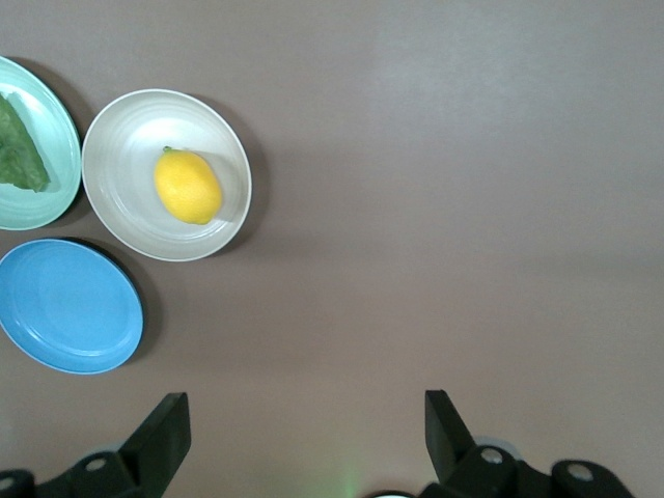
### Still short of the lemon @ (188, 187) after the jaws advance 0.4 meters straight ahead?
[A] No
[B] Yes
[A] No

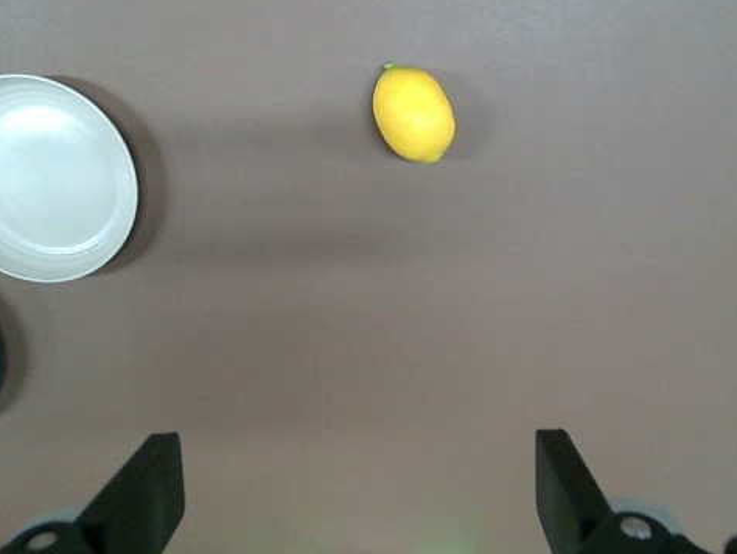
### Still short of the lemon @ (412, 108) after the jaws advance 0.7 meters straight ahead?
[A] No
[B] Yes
[A] No

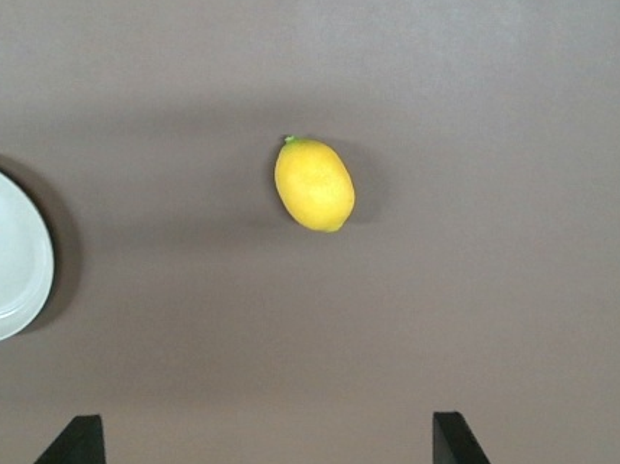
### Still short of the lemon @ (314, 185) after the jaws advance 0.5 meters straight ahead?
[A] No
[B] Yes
[A] No

